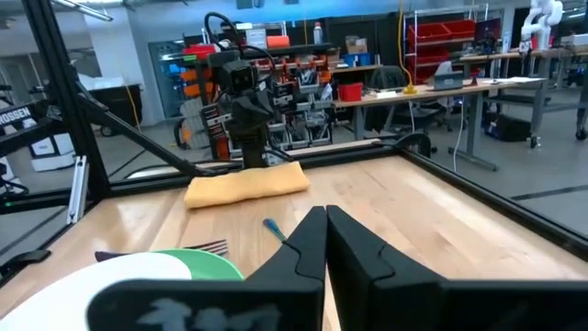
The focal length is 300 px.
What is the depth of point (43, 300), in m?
0.266
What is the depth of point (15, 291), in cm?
39.2
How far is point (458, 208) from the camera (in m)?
0.479
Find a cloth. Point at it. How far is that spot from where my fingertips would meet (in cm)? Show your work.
Where the fingertips would meet: at (324, 218), depth ≈ 10.9 cm
Cloth: at (280, 179), depth ≈ 62.4 cm
Forward = object depth - fingertip depth = 62.4 - 10.9 = 51.5 cm
Right of the fingertips ≈ -4.1 cm
Down from the fingertips ≈ 0.8 cm
Distance = √(forward² + right² + down²) = √(51.5² + (-4.1)² + 0.8²) = 51.7 cm
